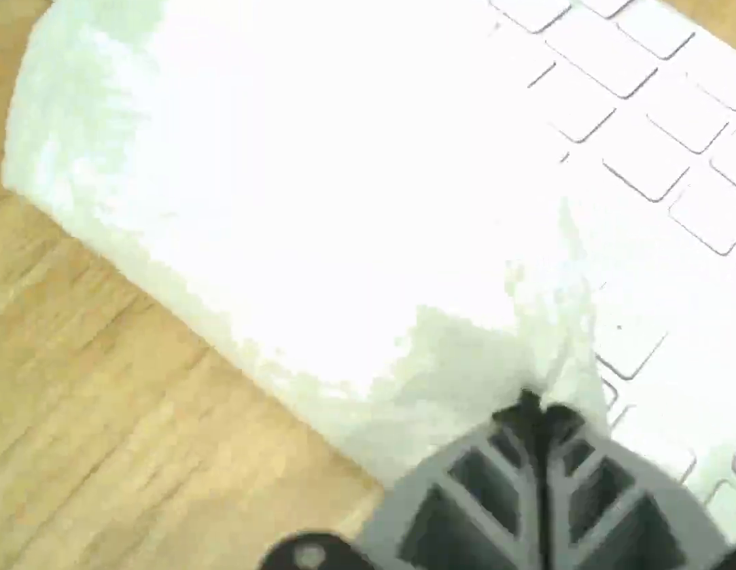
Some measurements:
Compute the depth of pixel x=709, y=11 in camera coordinates. Use inches. Digits only.
6.8
Please estimate how far the wipe at pixel x=280, y=151 lies from pixel x=732, y=401. Use inches. Digits only.
4.1
What distance is the wipe at pixel x=280, y=151 from the camera at, in inches? Digits only.
5.4
Between pixel x=212, y=420 and pixel x=709, y=11, how far is it, in inches? Digits only.
6.7
